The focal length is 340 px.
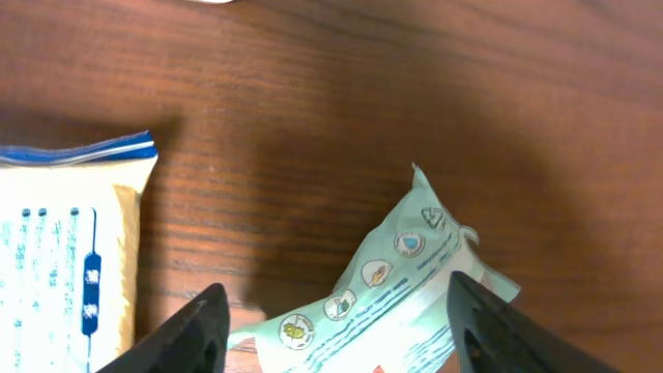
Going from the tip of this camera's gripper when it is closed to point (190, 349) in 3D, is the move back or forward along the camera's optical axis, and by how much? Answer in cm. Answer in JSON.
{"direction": "back", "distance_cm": 2.4}

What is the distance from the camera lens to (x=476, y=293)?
8.0cm

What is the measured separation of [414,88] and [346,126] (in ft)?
0.153

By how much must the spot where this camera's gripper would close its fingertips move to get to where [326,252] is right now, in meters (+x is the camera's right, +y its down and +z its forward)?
(-0.001, -0.002, 0.071)

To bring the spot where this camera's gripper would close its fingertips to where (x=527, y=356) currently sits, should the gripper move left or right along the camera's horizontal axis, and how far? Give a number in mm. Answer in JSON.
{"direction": "right", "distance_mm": 35}

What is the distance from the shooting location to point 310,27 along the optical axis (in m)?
0.180

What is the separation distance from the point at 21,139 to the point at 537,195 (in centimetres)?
26.2

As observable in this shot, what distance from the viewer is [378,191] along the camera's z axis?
0.175 meters

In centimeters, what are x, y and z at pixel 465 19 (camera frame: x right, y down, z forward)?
(8.2, -9.9, 20.0)

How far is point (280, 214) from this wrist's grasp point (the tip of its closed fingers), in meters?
0.076

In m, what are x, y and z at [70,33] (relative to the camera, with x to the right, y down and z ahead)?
(-0.121, -0.071, 0.157)

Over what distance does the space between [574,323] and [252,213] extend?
7.40 inches

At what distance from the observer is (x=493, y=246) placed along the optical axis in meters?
0.184

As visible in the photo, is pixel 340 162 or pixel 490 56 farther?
pixel 490 56

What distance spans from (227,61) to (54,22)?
8.0 cm

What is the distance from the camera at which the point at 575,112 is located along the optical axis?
0.206 meters

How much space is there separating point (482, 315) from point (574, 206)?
167mm

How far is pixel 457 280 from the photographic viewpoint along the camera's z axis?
0.089 meters

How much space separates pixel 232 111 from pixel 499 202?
6.01 inches

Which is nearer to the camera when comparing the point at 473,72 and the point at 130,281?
the point at 130,281

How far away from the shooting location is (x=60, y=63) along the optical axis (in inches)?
6.07

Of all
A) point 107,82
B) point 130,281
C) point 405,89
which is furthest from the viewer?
point 405,89

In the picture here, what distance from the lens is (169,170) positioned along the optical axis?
157 mm

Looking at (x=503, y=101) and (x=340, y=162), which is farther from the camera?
(x=503, y=101)

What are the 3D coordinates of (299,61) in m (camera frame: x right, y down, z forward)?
(-0.015, -0.065, 0.177)

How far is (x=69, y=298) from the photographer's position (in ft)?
0.367

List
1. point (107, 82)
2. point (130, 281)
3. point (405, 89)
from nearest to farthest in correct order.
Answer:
point (130, 281) < point (107, 82) < point (405, 89)
